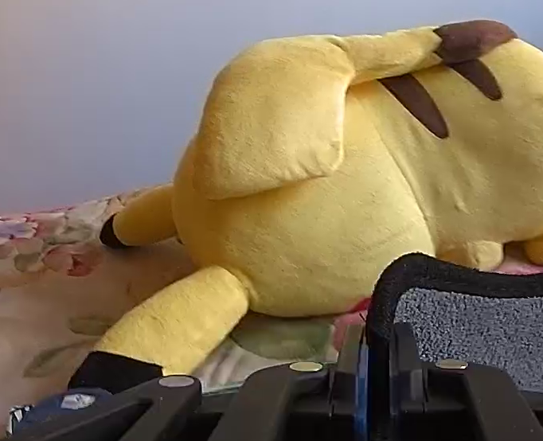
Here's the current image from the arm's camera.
Input: The spot at x=485, y=223 is how far from the camera?
[a] 76.4 centimetres
[b] 47.6 centimetres
Output: [b] 47.6 centimetres
Input: The spot at x=254, y=290 is how far from the camera?
[a] 45.2 centimetres
[b] 96.6 centimetres
Output: [a] 45.2 centimetres
Input: The spot at x=429, y=129 is how far from the camera?
[a] 46.8 centimetres
[b] 86.9 centimetres
Output: [a] 46.8 centimetres
Input: The spot at x=309, y=225 is how far from the camera?
[a] 44.3 centimetres
[b] 141.1 centimetres
[c] 79.1 centimetres
Output: [a] 44.3 centimetres
Input: The spot at x=27, y=161 is how far from the camera?
[a] 153.1 centimetres
[b] 108.9 centimetres
Output: [a] 153.1 centimetres
Input: The spot at x=252, y=1 is how far from the camera?
[a] 85.3 centimetres
[b] 52.8 centimetres
[c] 32.7 centimetres
[d] 137.8 centimetres
Output: [d] 137.8 centimetres
Input: Could you estimate how far the spot at x=208, y=285 is from the camera?
[a] 24.7 centimetres
[b] 44.1 centimetres
Output: [b] 44.1 centimetres
